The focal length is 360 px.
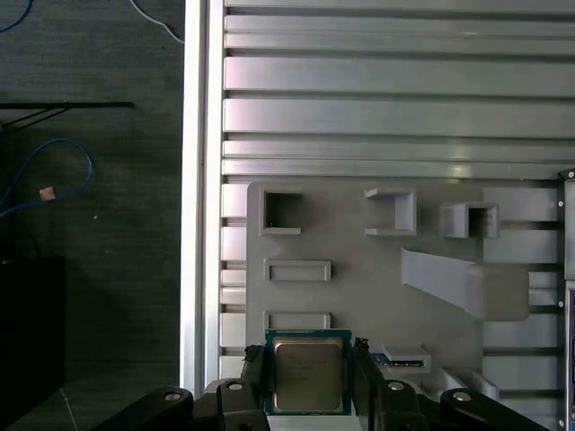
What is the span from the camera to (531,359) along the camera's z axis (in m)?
0.332

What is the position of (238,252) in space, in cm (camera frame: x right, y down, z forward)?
(-4.6, 3.0, 32.9)

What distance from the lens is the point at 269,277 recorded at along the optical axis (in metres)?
0.310

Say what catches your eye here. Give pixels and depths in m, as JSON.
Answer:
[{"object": "grey parts tray", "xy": [359, 287], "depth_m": 0.323}, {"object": "cpu", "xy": [308, 375], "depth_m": 0.148}]

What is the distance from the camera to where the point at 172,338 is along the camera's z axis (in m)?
1.158

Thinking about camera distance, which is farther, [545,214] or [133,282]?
[133,282]

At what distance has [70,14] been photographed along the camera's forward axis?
46.74 inches

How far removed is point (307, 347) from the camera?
148 millimetres

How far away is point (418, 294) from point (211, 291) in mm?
190

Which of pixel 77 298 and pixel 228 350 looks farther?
pixel 77 298

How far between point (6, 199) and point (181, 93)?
26.72 inches

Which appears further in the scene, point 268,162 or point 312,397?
point 268,162

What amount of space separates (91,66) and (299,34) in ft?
3.739

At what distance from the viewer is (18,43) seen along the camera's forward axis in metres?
1.182

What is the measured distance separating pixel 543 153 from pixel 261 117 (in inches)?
10.61

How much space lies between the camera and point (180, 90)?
1176 millimetres

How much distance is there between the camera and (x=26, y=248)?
1.159m

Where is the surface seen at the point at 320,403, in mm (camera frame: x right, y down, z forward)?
(14, 77, 148)
